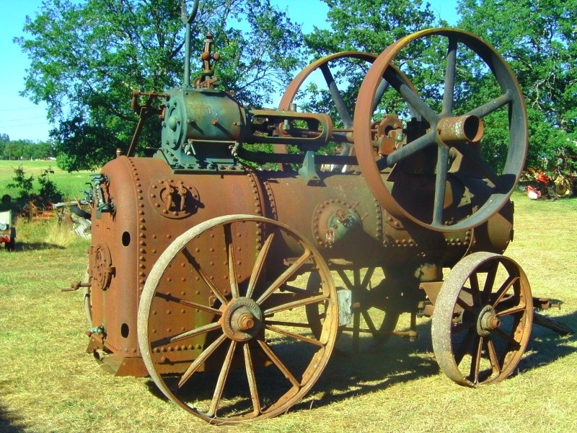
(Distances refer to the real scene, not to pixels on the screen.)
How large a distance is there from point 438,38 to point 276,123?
69.9ft

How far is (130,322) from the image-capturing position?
4535mm

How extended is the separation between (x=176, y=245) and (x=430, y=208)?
241 cm

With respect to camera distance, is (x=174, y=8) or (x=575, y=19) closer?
(x=174, y=8)

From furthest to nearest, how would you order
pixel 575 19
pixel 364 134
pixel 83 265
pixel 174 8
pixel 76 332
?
pixel 575 19 → pixel 174 8 → pixel 83 265 → pixel 76 332 → pixel 364 134

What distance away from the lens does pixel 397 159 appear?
5332 millimetres

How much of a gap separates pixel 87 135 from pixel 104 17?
4401 millimetres

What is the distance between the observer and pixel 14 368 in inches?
223

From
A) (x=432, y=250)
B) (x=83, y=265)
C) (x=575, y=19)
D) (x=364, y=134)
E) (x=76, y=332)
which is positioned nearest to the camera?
(x=364, y=134)

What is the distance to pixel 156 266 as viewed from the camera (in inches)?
167

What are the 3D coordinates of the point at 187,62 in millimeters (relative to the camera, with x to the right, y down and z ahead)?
(-784, -1191, 5324)

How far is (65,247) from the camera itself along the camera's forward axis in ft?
43.6

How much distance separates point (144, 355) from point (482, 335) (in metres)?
2.73

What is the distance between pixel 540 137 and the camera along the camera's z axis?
24.5 metres

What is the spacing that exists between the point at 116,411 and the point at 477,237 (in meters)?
3.33

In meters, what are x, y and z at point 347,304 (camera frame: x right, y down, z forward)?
(0.42, 0.62, 4.90)

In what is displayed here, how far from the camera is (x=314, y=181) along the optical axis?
17.4ft

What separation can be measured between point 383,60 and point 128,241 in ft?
7.11

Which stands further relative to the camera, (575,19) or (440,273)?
(575,19)

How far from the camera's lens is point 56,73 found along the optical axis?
20.9 metres

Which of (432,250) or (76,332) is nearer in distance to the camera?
(432,250)

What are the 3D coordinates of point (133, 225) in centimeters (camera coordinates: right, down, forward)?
(-102, 6, 450)

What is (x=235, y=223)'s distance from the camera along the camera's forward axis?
4.69 meters
